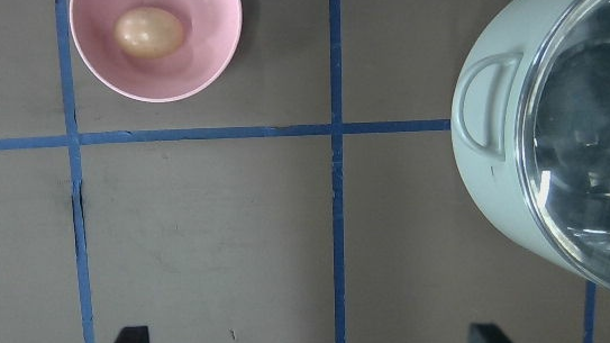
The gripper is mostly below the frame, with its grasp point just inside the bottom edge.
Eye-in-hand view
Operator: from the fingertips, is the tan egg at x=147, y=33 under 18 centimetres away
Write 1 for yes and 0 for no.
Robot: 0
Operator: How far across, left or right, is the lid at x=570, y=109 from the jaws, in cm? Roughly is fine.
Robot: Right: 24 centimetres.
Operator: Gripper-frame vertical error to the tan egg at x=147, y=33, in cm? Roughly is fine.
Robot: Up: 12 centimetres.
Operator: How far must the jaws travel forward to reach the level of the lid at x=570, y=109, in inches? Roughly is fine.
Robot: Approximately 11 inches.
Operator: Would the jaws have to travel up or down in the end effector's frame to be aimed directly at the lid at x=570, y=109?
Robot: Up.
